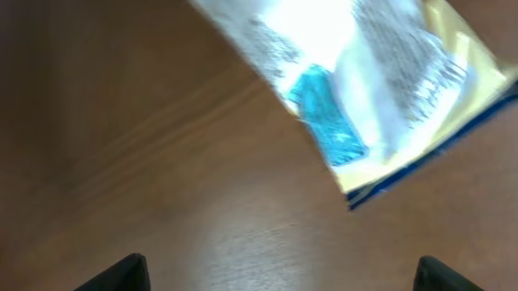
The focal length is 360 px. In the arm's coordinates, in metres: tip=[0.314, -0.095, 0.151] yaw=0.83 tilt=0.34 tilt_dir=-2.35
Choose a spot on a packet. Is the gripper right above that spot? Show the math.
Packet: pixel (373, 60)
Where the gripper would land: (353, 124)
Error right in the picture: about 0.007 m
Error up in the picture: about 0.035 m
Picture right, in the arm's axes = (cos(yaw), sin(yaw)) = (cos(0.83), sin(0.83)) = (0.675, 0.738)
Picture up, in the arm's axes = (-sin(yaw), cos(yaw)) = (-0.738, 0.675)
Move = error right * picture right + error up * picture up = 0.007 * (0.675, 0.738) + 0.035 * (-0.738, 0.675) = (-0.021, 0.029) m
Target = tip + move = (0.314, -0.095) + (-0.021, 0.029) = (0.293, -0.066) m
Distance to move = sqrt((-0.021)^2 + 0.029^2) = 0.036 m
Lined up (within 0.02 m)? 0.036 >= 0.02, so no
